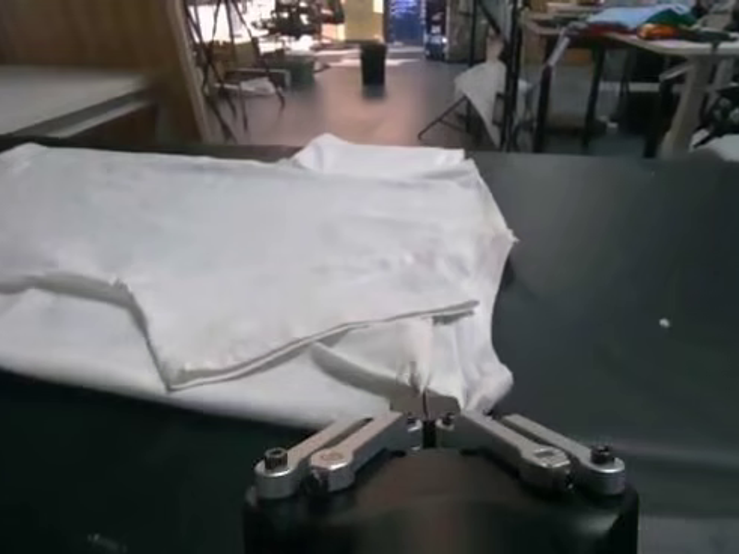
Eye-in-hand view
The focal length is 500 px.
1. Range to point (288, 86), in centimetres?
501.6 centimetres
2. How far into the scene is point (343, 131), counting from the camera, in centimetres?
360.8 centimetres
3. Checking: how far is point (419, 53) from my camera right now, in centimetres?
617.8 centimetres
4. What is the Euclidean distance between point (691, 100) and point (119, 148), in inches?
58.2 inches
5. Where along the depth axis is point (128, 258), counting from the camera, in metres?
0.384 metres
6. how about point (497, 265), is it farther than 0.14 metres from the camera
Yes
